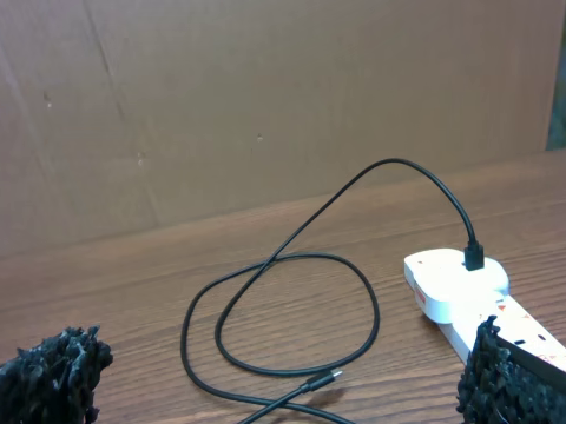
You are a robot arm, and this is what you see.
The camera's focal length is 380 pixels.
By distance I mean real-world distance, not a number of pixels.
- Measure how far point column 557, row 300 and point column 557, row 254 are from each other. A rough figure will do.
- 8 centimeters
- What's the depth to point column 557, row 254? A rough figure will do.
- 39 centimeters
- Are the camera and point column 327, row 210 separated by more than 25 centimeters?
- yes
- What's the distance between point column 327, row 210 and point column 4, row 61? A rough figure will do.
- 50 centimeters
